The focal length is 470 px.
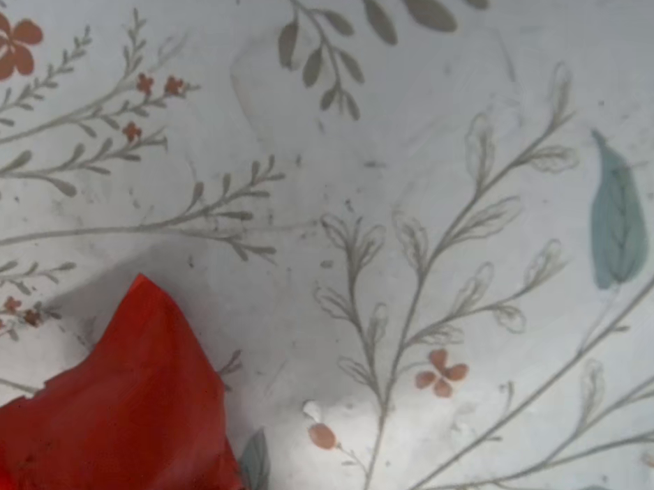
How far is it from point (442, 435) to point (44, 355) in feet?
0.35

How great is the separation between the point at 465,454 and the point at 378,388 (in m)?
0.03

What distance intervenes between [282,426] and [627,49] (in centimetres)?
11.3

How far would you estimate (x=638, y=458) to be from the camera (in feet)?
0.48

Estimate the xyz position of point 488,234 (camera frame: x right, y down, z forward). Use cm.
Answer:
(3.6, -0.1, 13.0)

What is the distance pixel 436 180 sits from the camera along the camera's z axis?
12.6 centimetres

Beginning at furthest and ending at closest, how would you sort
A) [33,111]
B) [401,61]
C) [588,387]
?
[588,387] > [401,61] > [33,111]

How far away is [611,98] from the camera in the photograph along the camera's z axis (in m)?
0.14

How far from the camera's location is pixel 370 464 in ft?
0.42

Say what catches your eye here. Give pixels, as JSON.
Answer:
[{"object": "flat red sachet", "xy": [145, 426]}]

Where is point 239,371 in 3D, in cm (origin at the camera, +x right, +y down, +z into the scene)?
(-2.2, 3.0, 11.7)

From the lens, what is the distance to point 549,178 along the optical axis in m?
0.13

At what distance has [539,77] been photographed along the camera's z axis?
130 mm

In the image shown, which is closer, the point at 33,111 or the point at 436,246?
the point at 33,111

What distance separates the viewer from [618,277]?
140 millimetres

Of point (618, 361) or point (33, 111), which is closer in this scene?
point (33, 111)

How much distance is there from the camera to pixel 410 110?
0.12 meters

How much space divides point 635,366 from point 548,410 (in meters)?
0.02
